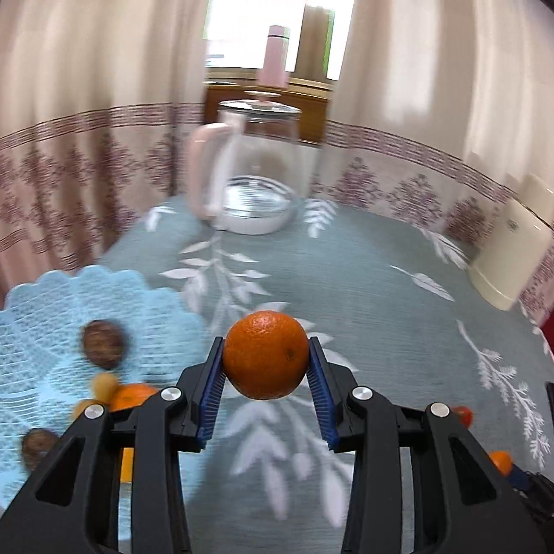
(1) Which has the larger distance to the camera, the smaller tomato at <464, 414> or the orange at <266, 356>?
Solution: smaller tomato
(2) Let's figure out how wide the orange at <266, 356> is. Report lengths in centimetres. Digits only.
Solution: 3.5
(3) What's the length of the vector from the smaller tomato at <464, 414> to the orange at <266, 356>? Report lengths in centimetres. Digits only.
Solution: 22.6
